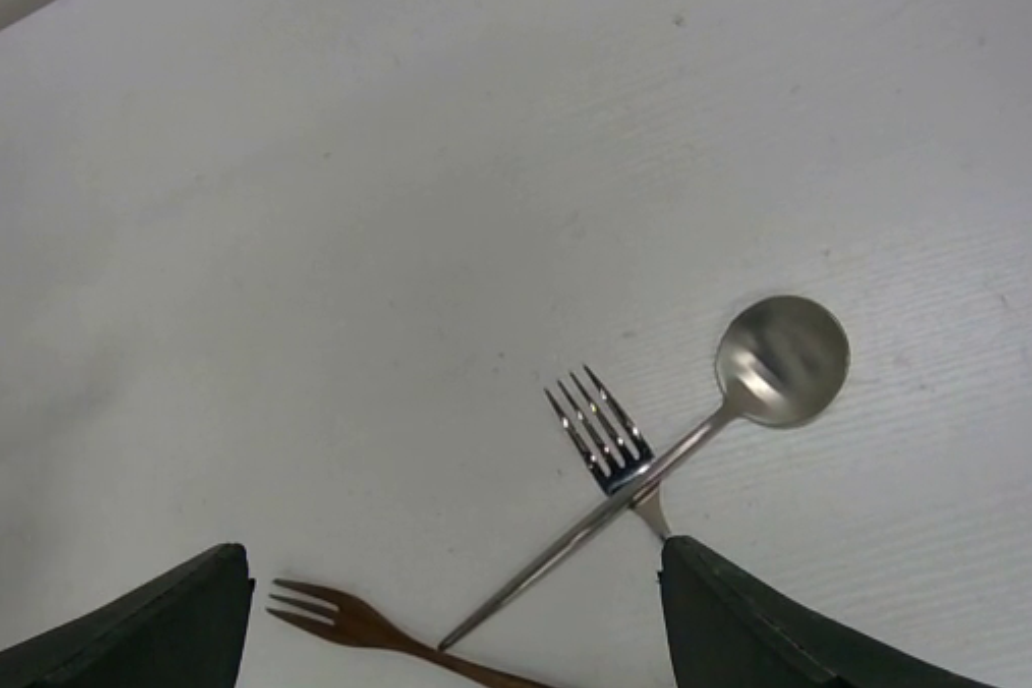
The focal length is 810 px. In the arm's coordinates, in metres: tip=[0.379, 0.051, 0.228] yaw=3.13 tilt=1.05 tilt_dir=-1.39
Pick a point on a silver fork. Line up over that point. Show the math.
Silver fork: at (601, 432)
Going straight down, the gripper lands at: (623, 566)
Offset right in the picture: about -0.007 m
Offset up in the picture: about 0.057 m
Picture right, in the arm's axes = (cos(yaw), sin(yaw)) = (cos(3.13), sin(3.13)) = (-1.000, 0.012)
Picture up, in the arm's axes = (-sin(yaw), cos(yaw)) = (-0.012, -1.000)
Move = offset right * picture right + offset up * picture up = -0.007 * (-1.000, 0.012) + 0.057 * (-0.012, -1.000) = (0.006, -0.057) m
Goal = tip + move = (0.379, 0.051) + (0.006, -0.057) = (0.385, -0.006) m
Length of the move = sqrt(0.006^2 + (-0.057)^2) = 0.057 m
Already lined up (within 0.02 m)? 0.057 >= 0.02, so no
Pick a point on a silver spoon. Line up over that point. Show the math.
Silver spoon: at (784, 357)
Going straight down, the gripper lands at: (623, 566)
Offset right in the picture: about 0.067 m
Offset up in the picture: about 0.078 m
Picture right, in the arm's axes = (cos(yaw), sin(yaw)) = (cos(3.13), sin(3.13)) = (-1.000, 0.012)
Picture up, in the arm's axes = (-sin(yaw), cos(yaw)) = (-0.012, -1.000)
Move = offset right * picture right + offset up * picture up = 0.067 * (-1.000, 0.012) + 0.078 * (-0.012, -1.000) = (-0.068, -0.077) m
Goal = tip + move = (0.379, 0.051) + (-0.068, -0.077) = (0.311, -0.026) m
Length of the move = sqrt((-0.068)^2 + (-0.077)^2) = 0.103 m
Already lined up (within 0.02 m)? 0.103 >= 0.02, so no
